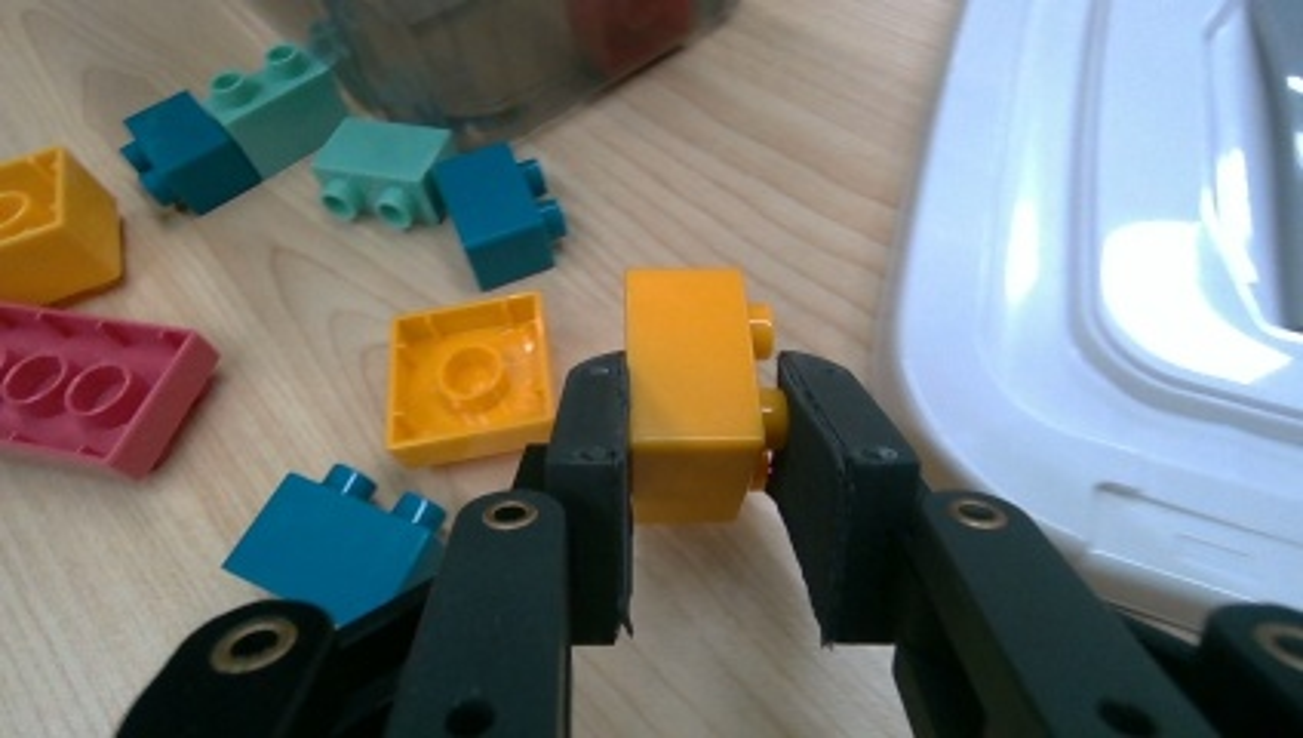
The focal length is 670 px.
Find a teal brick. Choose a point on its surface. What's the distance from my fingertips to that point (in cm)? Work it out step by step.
Where the fingertips would meet: pixel (702, 407), depth: about 11.2 cm
Teal brick: pixel (373, 164), depth: about 16.4 cm
Ahead = object depth - fingertip depth = 16.4 - 11.2 = 5.2 cm
Right of the fingertips: about -7.7 cm
Down from the fingertips: about -5.7 cm
Distance = sqrt(ahead^2 + right^2 + down^2) = sqrt(5.2^2 + (-7.7)^2 + (-5.7)^2) = 10.9 cm
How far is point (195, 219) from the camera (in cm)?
18.1
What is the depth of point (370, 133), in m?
0.170
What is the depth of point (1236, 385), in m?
0.123
